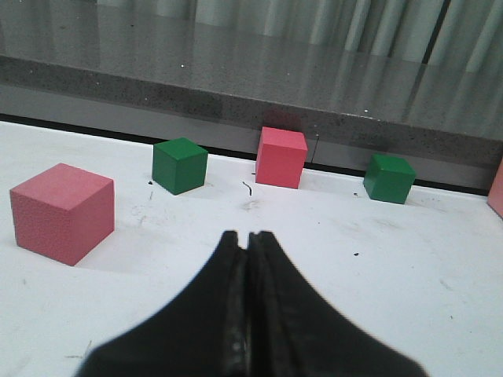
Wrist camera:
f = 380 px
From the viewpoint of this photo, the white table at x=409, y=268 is 41.3 centimeters away.
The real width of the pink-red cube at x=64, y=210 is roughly 9.6 centimeters.
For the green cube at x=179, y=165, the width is 6.4 centimeters.
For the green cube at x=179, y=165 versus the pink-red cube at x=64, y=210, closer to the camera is the pink-red cube.
